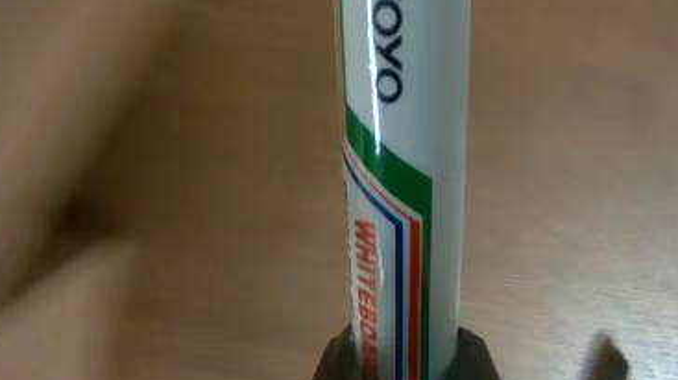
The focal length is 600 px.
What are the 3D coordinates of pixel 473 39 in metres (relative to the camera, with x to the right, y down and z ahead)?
(0.048, -0.053, 0.204)

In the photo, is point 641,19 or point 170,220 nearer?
point 641,19

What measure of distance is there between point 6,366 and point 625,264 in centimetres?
26.2

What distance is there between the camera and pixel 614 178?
0.210 meters

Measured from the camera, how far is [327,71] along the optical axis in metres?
0.216

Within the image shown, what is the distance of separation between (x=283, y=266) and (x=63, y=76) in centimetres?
11.0

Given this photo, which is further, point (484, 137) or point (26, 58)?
point (26, 58)

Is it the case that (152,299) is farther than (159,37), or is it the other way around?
(152,299)

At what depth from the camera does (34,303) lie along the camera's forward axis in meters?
0.269

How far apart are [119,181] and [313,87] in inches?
3.40

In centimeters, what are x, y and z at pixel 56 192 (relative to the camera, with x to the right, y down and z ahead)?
(-11.0, 0.0, 25.0)

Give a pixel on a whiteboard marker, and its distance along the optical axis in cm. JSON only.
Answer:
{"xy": [398, 56], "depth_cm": 5.7}

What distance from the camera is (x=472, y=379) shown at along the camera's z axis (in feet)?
0.249

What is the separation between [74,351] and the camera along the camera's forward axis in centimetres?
27.3

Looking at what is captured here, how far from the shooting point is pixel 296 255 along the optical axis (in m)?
0.241

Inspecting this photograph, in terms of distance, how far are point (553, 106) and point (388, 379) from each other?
0.156m

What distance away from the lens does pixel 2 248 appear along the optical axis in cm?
26.3

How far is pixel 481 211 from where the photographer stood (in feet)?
0.730
